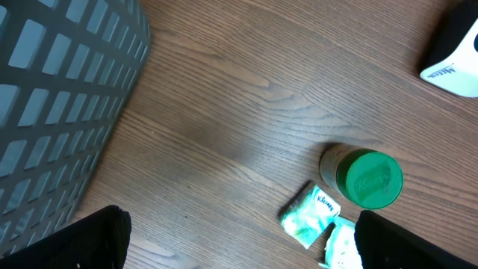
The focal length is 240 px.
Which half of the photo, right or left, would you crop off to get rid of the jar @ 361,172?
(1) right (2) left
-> 1
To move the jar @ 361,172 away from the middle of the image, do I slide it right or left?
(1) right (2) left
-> 1
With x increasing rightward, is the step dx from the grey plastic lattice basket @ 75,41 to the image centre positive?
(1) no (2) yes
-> 2
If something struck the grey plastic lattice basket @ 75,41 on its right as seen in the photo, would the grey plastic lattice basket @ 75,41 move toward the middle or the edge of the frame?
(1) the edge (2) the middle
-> 1
